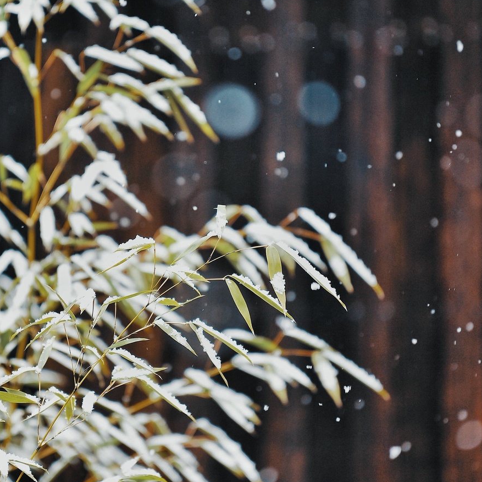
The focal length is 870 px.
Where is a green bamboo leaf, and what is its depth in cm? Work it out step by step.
Location: (260, 293)
Edge pixels: (231, 273), (292, 319)
Span in the image = √((292 − 231)² + (319 − 273)²) = 76 px
Physical span ≈ 5.6 cm
Depth = focal length × physical span ÷ span in the image = 870 × 5.6 ÷ 76 = 64.1 cm
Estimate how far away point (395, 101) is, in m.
1.064
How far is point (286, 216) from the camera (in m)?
1.049
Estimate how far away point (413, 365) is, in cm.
106.4
